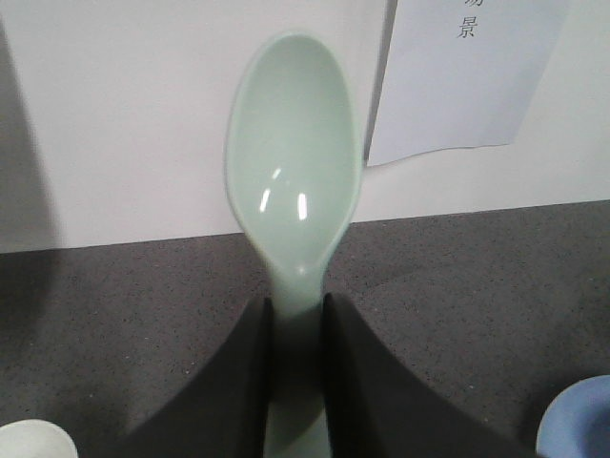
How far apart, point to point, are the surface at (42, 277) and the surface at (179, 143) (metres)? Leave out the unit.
0.253
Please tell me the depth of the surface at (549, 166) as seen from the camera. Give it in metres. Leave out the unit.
0.656
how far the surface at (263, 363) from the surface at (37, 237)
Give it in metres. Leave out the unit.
0.634
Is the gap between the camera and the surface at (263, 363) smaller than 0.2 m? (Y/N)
Y
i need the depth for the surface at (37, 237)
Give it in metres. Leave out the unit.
0.629
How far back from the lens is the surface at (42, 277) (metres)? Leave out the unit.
0.610
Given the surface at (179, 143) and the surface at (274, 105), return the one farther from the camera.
surface at (179, 143)
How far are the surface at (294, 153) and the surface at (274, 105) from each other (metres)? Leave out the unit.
0.013
